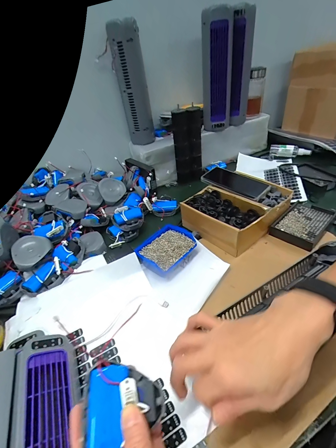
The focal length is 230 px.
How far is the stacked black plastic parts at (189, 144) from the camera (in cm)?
69.4
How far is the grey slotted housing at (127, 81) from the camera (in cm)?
65.2
